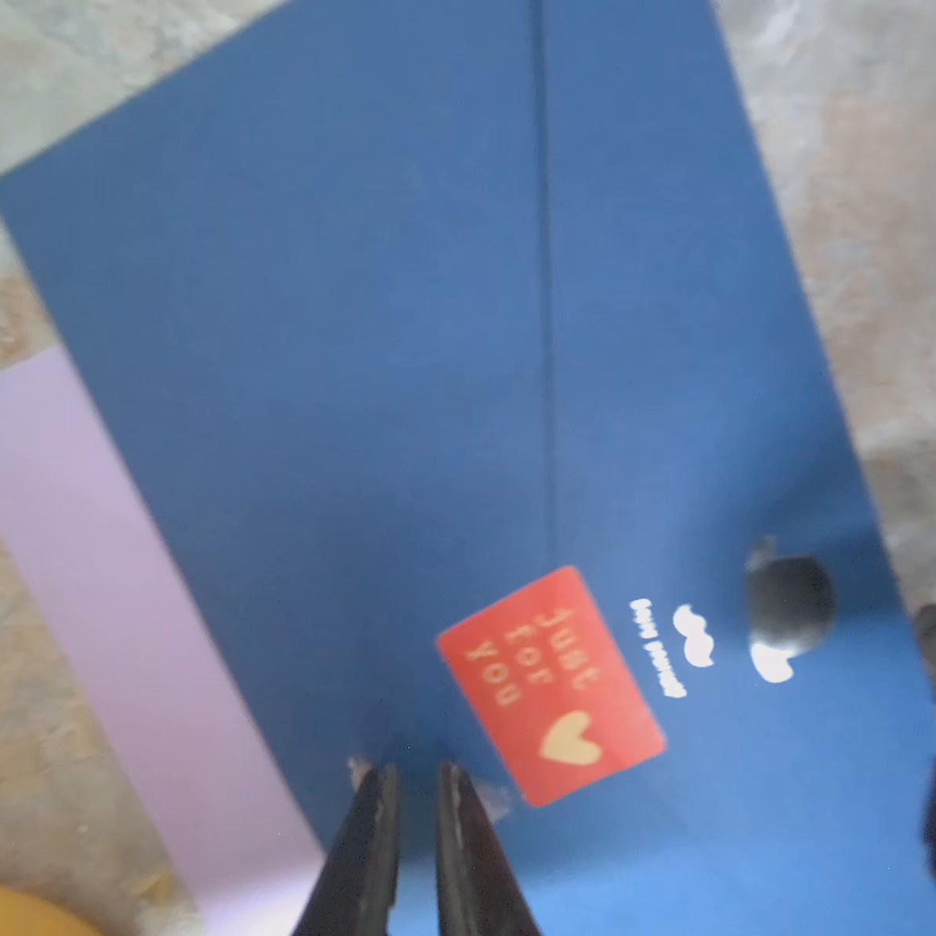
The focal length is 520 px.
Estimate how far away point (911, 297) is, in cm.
8.8
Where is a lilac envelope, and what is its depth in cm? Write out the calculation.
Pixel: (79, 501)
Endpoints: (82, 685), (202, 623)
Span in the image = √((202 − 82)² + (685 − 623)²) = 135 px
Physical span ≈ 2.4 cm
Depth = focal length × physical span ÷ span in the image = 520 × 2.4 ÷ 135 = 9.2 cm
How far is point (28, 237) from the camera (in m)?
0.08
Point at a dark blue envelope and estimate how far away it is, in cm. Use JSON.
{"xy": [338, 365], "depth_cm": 8.8}
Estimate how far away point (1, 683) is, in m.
0.09
